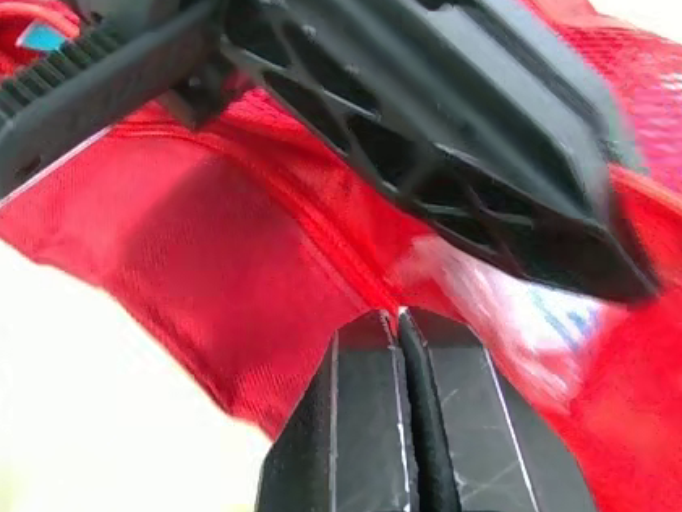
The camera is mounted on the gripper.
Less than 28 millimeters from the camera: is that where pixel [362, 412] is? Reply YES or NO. NO.
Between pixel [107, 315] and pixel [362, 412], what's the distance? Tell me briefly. Somewhere around 85 millimeters.
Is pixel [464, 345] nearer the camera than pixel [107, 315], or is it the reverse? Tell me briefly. Closer: pixel [464, 345]
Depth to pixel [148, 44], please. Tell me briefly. 100 millimeters or so.
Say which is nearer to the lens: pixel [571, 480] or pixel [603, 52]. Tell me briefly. That would be pixel [571, 480].
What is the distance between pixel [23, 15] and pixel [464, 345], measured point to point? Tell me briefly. About 157 millimeters.
